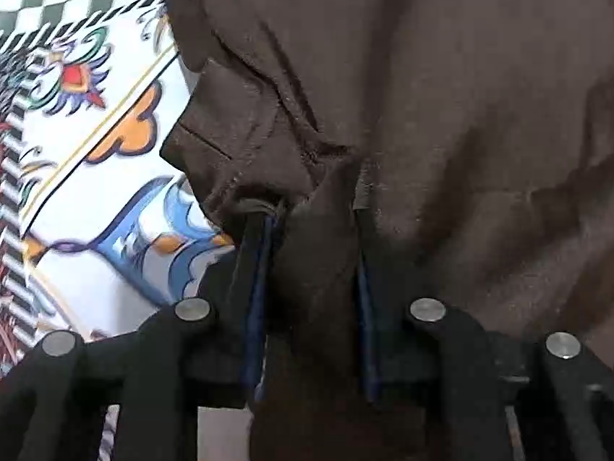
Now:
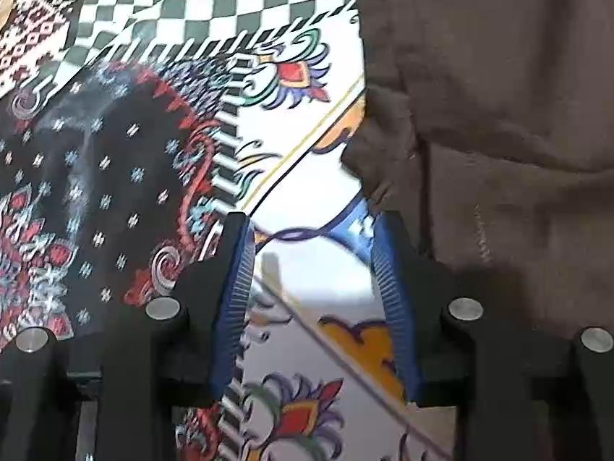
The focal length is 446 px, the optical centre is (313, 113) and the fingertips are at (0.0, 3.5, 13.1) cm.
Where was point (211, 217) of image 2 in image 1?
[0, 223]
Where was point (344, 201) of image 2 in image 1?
[110, 216]
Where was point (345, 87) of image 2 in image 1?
[122, 94]
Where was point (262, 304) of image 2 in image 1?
[46, 311]
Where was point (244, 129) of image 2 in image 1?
[28, 135]
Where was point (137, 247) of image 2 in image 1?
out of view
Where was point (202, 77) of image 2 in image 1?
[4, 73]
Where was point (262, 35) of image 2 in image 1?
[61, 29]
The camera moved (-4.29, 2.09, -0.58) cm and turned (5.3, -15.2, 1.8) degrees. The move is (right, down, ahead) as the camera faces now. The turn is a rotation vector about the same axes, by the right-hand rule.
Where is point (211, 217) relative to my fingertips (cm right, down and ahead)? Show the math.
In image 1: (0, 223)
Lens distortion: too large to triangulate
Estimated depth ≈ 17.5 cm
Right of the camera ≈ -4.2 cm
Down from the camera ≈ 4.2 cm
From the fingertips = (right, down, depth) - fingertips = (-4.2, 4.2, 17.5) - (0.0, 3.5, 13.1) = (-4.2, 0.7, 4.4) cm
Between the fingers? no
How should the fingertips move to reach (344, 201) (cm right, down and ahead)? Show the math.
In image 1: (110, 216)
Lens distortion: too large to triangulate
Estimated depth ≈ 16.3 cm
Right of the camera = (x - centre x) * depth / focal length = (344 - 313) * 16.3 / 446 = 1.1 cm
Down from the camera = (y - centre y) * depth / focal length = (201 - 113) * 16.3 / 446 = 3.2 cm
From the fingertips = (right, down, depth) - fingertips = (1.1, 3.2, 16.3) - (0.0, 3.5, 13.1) = (1.1, -0.3, 3.2) cm
Between the fingers? no
